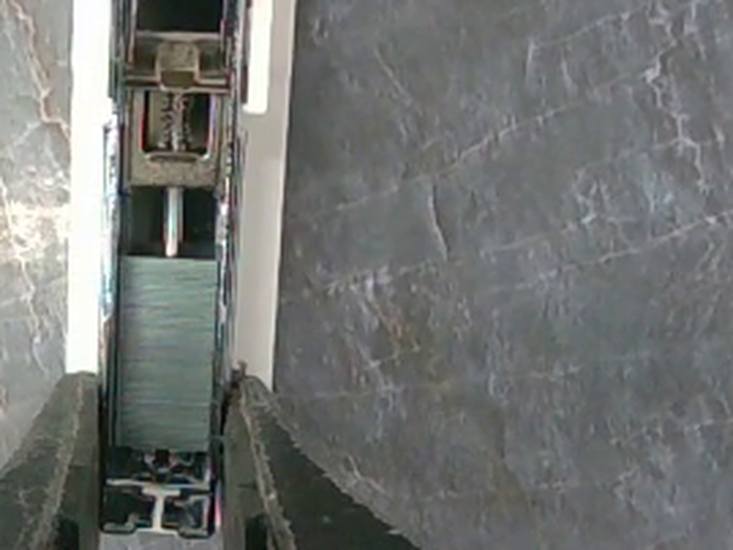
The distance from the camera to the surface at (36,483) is 0.100 m.
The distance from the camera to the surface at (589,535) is 0.169 m.
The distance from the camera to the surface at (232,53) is 0.125 m.
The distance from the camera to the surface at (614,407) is 0.165 m.
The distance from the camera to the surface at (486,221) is 0.159 m.
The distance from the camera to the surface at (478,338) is 0.162 m.
